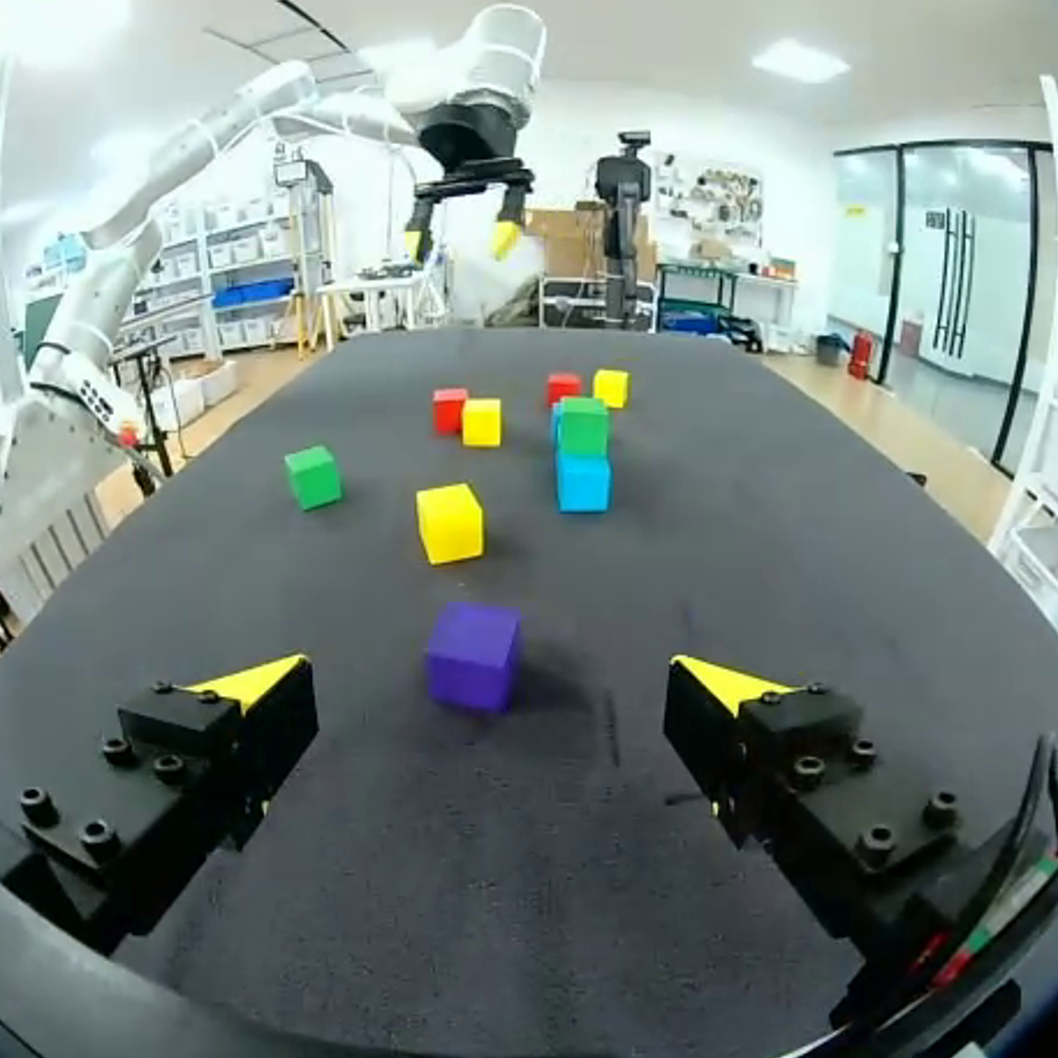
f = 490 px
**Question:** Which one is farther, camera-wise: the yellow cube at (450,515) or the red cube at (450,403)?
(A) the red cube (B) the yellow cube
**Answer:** (A)

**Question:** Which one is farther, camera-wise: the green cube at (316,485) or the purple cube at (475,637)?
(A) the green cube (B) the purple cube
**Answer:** (A)

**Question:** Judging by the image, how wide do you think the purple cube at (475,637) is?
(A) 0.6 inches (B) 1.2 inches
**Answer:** (B)

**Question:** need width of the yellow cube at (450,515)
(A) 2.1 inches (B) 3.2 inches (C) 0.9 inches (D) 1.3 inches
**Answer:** (D)

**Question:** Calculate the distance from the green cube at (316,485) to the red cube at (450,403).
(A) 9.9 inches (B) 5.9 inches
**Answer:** (B)

